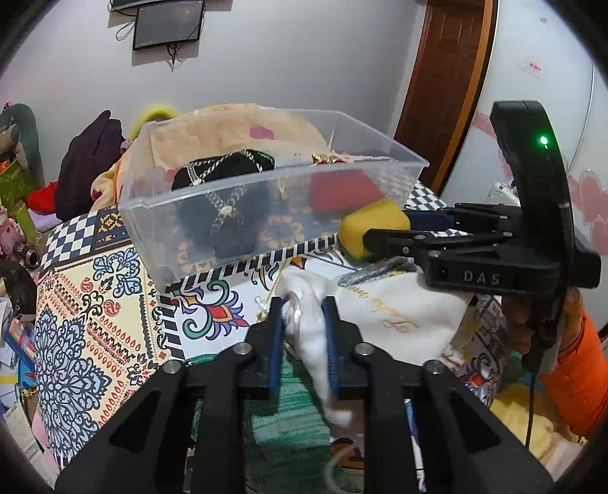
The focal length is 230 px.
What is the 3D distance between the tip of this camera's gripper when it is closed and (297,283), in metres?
0.017

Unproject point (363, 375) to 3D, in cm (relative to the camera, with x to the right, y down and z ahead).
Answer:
(2.0, 4.4, 6.8)

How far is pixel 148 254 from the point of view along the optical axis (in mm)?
118

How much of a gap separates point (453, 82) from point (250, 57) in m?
1.658

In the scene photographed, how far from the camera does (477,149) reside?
97.7 cm

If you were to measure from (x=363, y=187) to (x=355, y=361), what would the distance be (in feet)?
0.461

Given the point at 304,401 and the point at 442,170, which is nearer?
the point at 304,401

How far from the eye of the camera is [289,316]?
0.354 feet

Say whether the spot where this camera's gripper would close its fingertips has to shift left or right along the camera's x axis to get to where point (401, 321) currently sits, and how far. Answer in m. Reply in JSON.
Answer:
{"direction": "right", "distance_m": 0.052}

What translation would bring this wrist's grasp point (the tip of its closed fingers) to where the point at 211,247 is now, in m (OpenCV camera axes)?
(-0.062, -0.034, 0.016)

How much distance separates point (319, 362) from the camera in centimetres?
9.1

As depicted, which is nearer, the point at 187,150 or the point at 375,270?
the point at 375,270

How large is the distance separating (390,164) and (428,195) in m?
0.185

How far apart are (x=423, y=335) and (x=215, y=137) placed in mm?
269

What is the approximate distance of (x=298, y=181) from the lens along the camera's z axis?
141 mm

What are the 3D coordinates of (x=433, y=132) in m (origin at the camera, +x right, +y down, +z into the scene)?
(1.179, -1.029, 1.722)

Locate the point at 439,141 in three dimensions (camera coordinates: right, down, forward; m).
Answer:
(1.214, -0.927, 1.691)

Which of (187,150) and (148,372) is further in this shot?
(187,150)

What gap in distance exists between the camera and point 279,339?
0.090 meters

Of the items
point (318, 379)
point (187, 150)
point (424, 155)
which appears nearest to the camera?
point (318, 379)

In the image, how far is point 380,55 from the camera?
1464 mm

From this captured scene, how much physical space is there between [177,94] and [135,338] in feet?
4.966

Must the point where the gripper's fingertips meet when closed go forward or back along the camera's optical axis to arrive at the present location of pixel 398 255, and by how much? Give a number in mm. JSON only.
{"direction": "forward", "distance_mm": 20}

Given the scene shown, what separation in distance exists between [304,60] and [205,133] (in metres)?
1.602

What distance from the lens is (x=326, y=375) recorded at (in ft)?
0.291

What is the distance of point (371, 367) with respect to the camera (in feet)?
0.221

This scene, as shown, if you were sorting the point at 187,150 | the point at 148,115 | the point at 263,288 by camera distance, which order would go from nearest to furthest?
the point at 263,288 → the point at 187,150 → the point at 148,115
